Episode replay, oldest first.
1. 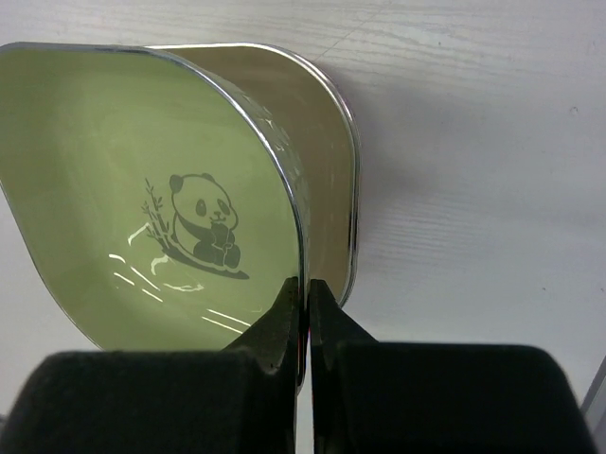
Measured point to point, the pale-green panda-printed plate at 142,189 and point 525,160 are 19.4 cm apart.
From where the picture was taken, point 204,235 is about 17.5 cm away.
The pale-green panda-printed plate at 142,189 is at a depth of 17.3 cm.
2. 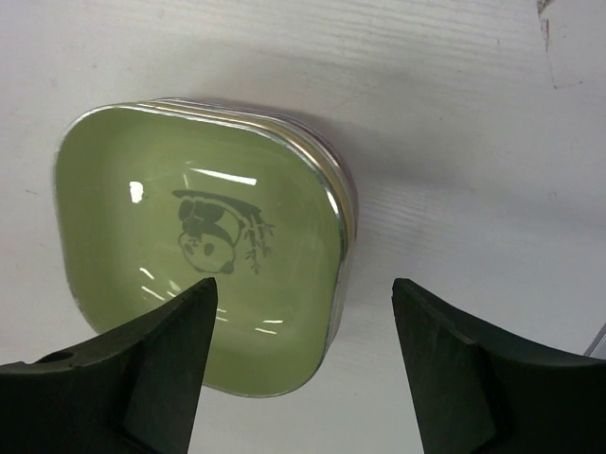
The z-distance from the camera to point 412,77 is 19.4 cm.
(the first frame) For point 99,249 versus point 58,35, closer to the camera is point 99,249.
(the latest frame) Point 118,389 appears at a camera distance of 7.2 cm.
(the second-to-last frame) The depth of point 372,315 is 24.9 cm.
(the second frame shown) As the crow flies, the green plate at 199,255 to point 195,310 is 11.6 cm.
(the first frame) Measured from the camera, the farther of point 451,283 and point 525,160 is point 451,283.
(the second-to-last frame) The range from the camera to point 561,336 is 22.5 cm.
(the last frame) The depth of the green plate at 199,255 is 23.2 cm.
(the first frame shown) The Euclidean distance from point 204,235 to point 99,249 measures 5.9 cm.
